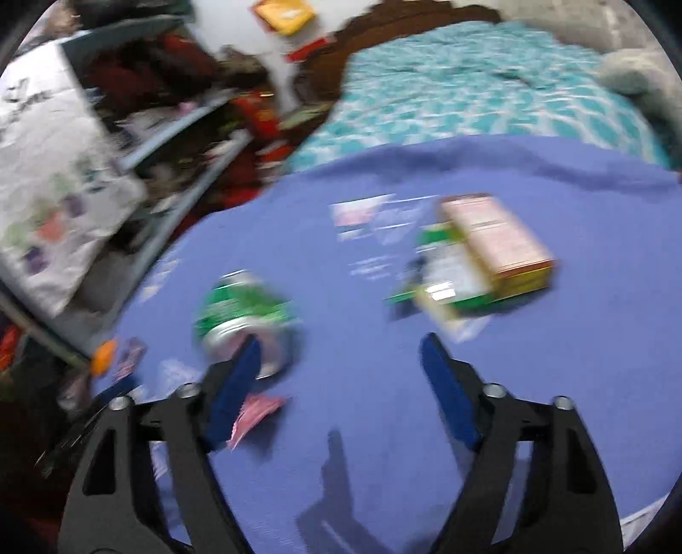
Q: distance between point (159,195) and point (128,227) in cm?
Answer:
28.5 cm
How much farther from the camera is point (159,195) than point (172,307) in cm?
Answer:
69.4 cm
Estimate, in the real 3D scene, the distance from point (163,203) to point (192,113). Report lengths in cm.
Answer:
65.2 cm
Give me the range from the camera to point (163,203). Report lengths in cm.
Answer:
108.1 cm
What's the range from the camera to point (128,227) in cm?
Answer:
90.9 cm
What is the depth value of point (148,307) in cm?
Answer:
47.6 cm
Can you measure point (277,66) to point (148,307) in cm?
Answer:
202.8 cm
